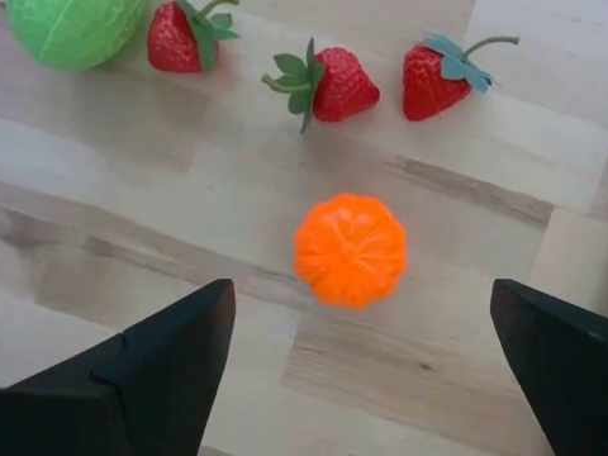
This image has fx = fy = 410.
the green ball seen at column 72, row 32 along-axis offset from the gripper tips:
9.3 cm
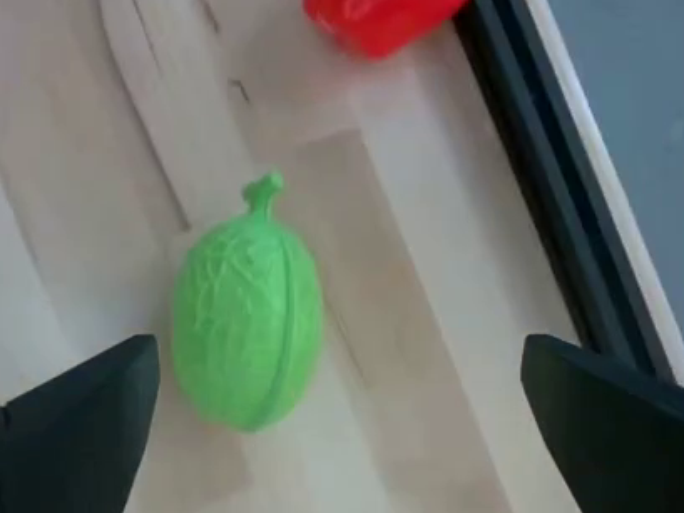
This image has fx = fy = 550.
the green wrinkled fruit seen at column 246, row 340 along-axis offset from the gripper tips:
4.8 cm
